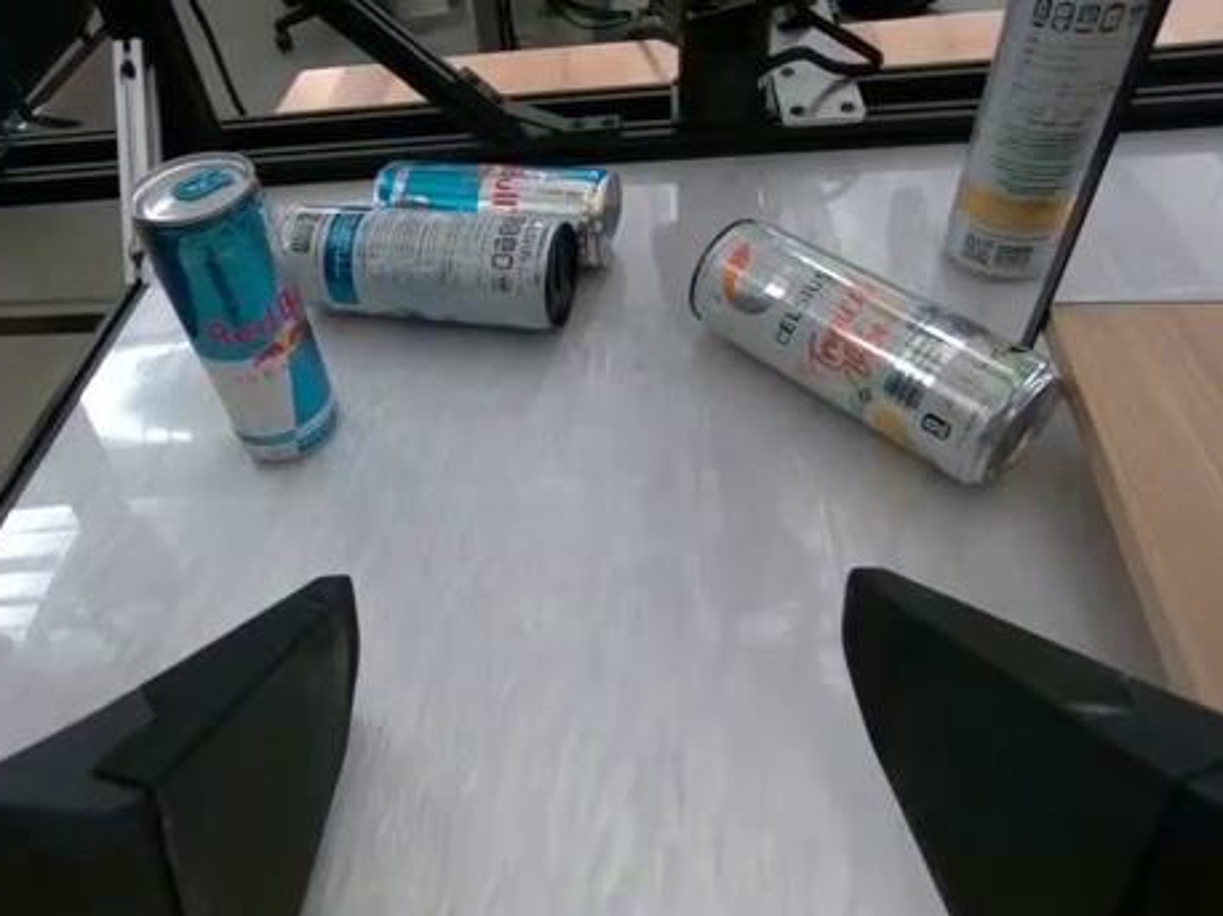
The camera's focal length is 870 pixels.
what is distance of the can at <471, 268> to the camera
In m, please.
0.430 m.
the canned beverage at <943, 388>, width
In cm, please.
Somewhere near 5.5 cm.
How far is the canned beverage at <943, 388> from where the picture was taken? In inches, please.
It's about 13.2 in away.
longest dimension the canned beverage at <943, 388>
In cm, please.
I'd guess 15.7 cm.
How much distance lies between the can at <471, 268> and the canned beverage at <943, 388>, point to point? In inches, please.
I get 8.7 in.
